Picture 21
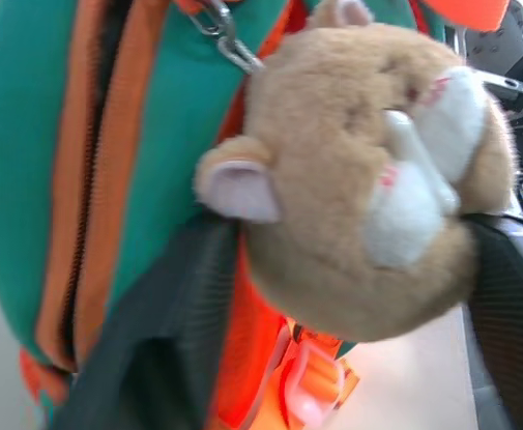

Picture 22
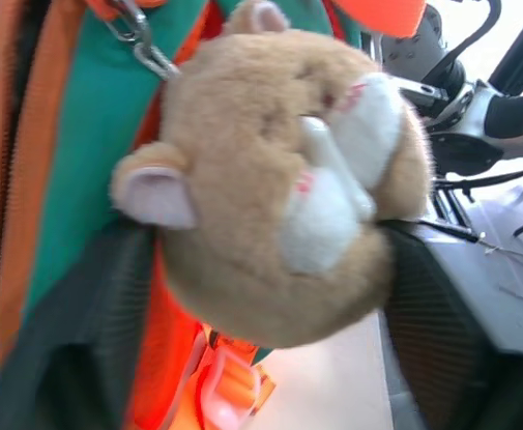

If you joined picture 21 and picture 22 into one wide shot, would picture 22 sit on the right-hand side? yes
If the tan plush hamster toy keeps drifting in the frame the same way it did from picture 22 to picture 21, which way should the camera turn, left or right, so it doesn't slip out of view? right
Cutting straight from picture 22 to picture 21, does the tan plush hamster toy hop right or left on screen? right
